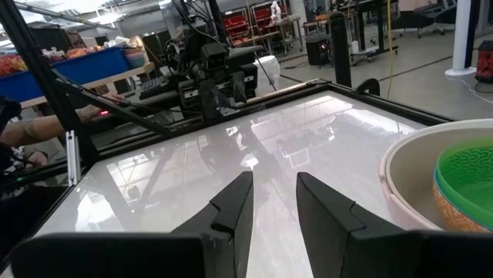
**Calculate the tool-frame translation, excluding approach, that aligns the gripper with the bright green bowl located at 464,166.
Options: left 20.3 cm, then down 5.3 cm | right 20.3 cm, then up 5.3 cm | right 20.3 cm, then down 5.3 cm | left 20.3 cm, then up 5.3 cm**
right 20.3 cm, then down 5.3 cm

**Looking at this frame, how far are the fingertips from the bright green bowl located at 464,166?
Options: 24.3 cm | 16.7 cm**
24.3 cm

